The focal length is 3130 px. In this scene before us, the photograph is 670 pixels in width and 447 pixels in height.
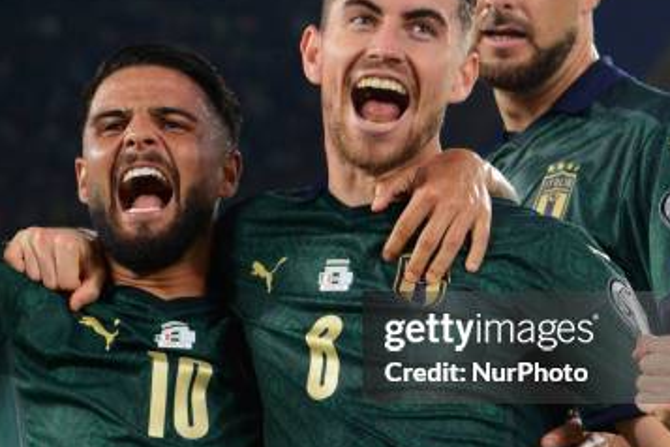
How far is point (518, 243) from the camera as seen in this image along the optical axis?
18.8 feet

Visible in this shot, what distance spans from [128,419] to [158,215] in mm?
476

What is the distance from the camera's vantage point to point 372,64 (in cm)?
601

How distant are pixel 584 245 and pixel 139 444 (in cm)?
92

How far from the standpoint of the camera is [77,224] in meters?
32.7

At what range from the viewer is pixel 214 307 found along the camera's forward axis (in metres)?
6.25

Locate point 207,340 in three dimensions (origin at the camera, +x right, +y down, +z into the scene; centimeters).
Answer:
(-25, 23, 613)

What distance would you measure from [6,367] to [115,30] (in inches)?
1209

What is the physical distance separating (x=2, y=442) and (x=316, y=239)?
747 millimetres

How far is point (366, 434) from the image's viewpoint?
18.0 ft

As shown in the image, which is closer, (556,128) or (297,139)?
(556,128)

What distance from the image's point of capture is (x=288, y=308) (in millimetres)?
5902

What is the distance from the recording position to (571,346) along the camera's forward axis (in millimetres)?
5504

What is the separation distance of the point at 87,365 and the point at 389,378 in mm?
774

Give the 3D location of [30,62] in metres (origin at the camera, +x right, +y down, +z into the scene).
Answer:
(-3.57, -1.88, 36.67)

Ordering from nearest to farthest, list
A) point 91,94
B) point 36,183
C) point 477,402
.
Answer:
point 477,402
point 91,94
point 36,183

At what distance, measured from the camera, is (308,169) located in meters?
34.8

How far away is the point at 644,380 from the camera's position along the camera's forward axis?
16.5 feet

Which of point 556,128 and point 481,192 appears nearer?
point 481,192

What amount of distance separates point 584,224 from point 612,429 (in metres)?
1.52

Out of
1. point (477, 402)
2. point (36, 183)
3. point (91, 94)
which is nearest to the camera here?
point (477, 402)

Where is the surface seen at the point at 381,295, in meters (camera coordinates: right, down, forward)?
(0.09, 0.13, 5.75)

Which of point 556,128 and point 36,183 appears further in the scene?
point 36,183
